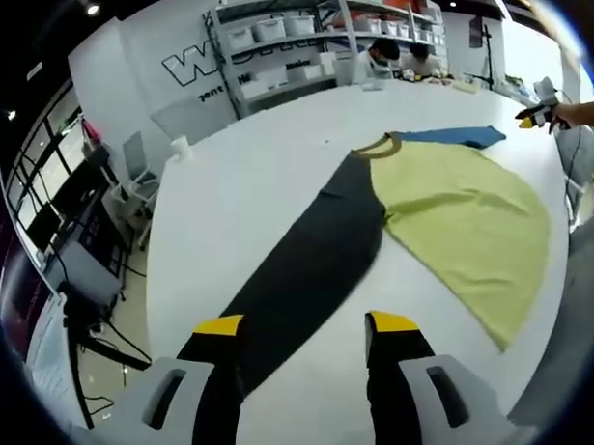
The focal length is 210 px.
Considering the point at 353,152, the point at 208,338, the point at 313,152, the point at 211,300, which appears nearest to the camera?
the point at 208,338

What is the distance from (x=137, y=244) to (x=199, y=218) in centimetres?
207.9

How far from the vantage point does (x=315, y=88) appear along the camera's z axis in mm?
2382

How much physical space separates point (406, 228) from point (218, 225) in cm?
30.2

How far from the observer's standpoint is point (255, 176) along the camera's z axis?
0.435 m

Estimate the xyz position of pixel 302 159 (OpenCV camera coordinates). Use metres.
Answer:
(0.012, -0.137, 0.435)

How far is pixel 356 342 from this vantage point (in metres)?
0.170

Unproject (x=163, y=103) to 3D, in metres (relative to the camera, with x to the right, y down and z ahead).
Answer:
(-1.550, -1.358, 1.695)

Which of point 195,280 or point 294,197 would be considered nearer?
point 195,280

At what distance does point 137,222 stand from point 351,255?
92.68 inches

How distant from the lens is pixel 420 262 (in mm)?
208

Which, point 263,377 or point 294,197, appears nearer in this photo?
point 263,377

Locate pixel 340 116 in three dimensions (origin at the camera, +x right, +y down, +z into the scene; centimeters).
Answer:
(14.0, -34.9, 59.9)

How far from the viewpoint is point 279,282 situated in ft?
0.782

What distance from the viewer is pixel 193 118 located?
970 mm

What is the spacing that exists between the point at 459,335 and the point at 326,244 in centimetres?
19.7

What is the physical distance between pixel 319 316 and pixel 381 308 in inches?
2.62

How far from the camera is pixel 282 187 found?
0.379 m

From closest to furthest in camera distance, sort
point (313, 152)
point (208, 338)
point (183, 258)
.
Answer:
point (208, 338)
point (183, 258)
point (313, 152)

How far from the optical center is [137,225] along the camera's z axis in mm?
1772

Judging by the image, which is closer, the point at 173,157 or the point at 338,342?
the point at 338,342

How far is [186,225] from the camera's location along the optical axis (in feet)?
1.243

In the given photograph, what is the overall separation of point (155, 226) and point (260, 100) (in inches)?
91.15
